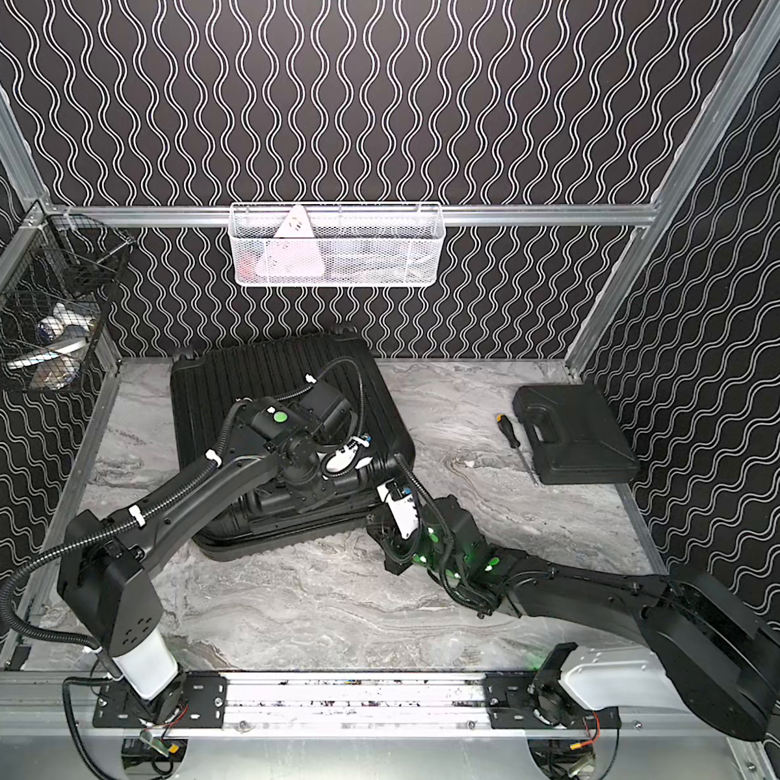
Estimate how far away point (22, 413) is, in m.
0.90
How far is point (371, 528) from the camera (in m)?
0.84
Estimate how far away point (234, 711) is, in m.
0.75
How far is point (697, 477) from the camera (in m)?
0.85
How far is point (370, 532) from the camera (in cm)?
84.5
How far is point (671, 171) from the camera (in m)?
0.89
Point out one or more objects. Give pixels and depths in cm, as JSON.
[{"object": "aluminium frame crossbar", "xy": [58, 214], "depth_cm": 92.8}, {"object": "pink triangular card", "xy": [294, 252], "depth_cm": 88.5}, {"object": "black plastic tool case", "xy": [573, 433], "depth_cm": 102.0}, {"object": "black wire corner basket", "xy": [38, 325], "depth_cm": 85.6}, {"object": "silver items in black basket", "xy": [62, 336], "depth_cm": 87.3}, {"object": "black handled screwdriver", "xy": [506, 426], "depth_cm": 107.7}]
